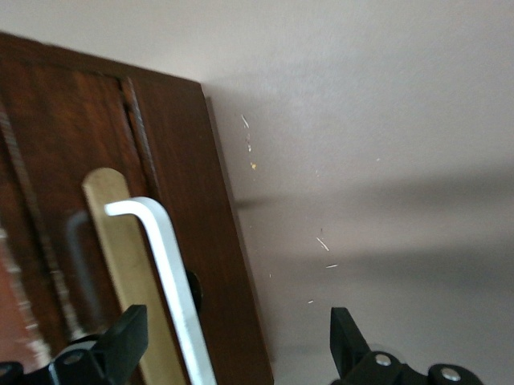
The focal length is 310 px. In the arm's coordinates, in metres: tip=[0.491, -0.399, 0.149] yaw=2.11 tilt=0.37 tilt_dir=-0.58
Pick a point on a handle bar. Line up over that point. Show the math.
Handle bar: at (164, 257)
Going straight down, the gripper lands at: (301, 221)
Offset right in the picture ≈ -0.045 m
Offset up in the picture ≈ 0.027 m, after correcting for the viewing angle (in raw pixels, the point is below the landing spot)
Picture right, in the arm's axes = (cos(yaw), sin(yaw)) = (cos(2.11), sin(2.11)) = (-0.513, 0.858)
Picture up, in the arm's axes = (-sin(yaw), cos(yaw)) = (-0.858, -0.513)
Move = offset right · picture right + offset up · picture up = -0.045 · (-0.513, 0.858) + 0.027 · (-0.858, -0.513) = (0.000, -0.052) m
Goal = tip + move = (0.491, -0.399) + (0.000, -0.052) = (0.491, -0.451) m
Length of the move = √(0.000² + (-0.052)²) = 0.052 m
Lined up to begin with (within 0.02 m)? 0.052 ≥ 0.02, so no
